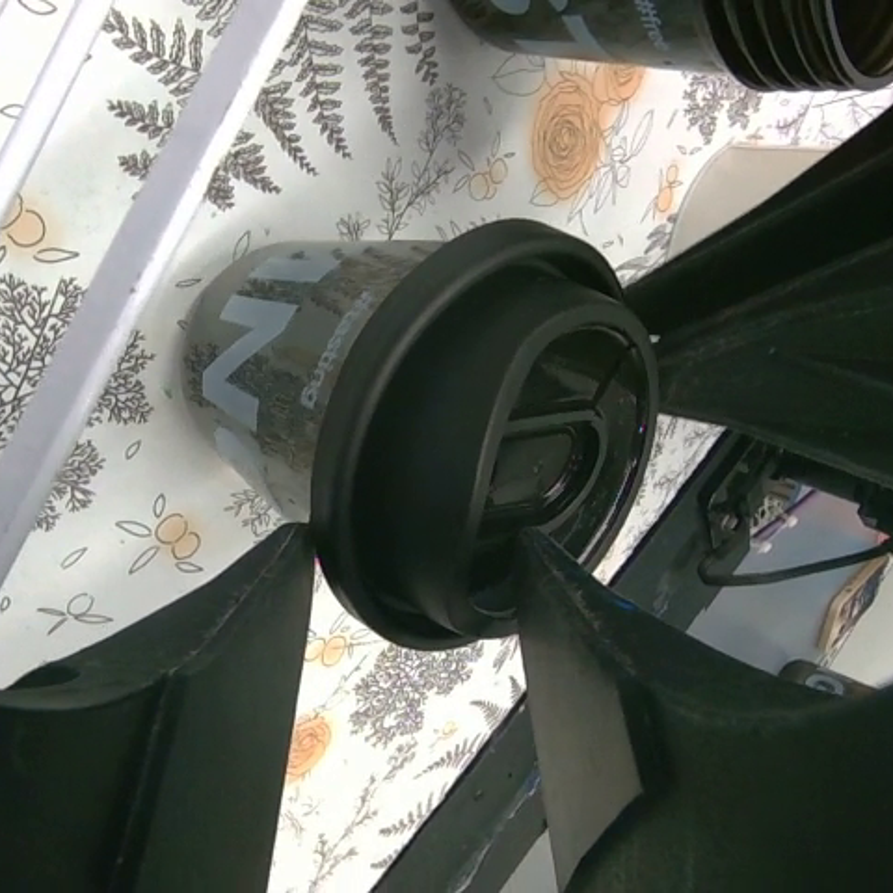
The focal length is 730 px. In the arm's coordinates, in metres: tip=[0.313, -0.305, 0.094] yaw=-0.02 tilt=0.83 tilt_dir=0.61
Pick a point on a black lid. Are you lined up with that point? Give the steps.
Black lid: pixel (453, 469)
Going straight down, the gripper lands at: (408, 541)
Offset right in the picture ≈ -0.006 m, after correcting for the viewing angle (in raw pixels, the point is right of the landing spot)
Offset up in the picture ≈ 0.025 m
Picture right, in the arm's axes = (cos(yaw), sin(yaw)) = (cos(-0.02), sin(-0.02)) = (1.000, -0.020)
Picture up, in the arm's axes = (-sin(yaw), cos(yaw)) = (0.020, 1.000)
Move = offset right × picture right + offset up × picture up = -0.006 × (1.000, -0.020) + 0.025 × (0.020, 1.000) = (-0.005, 0.025) m
Goal = tip + move = (0.313, -0.305) + (-0.005, 0.025) = (0.308, -0.280) m
Length of the move = √((-0.005)² + 0.025²) = 0.025 m
Lined up (within 0.02 m)? 0.025 ≥ 0.02, so no
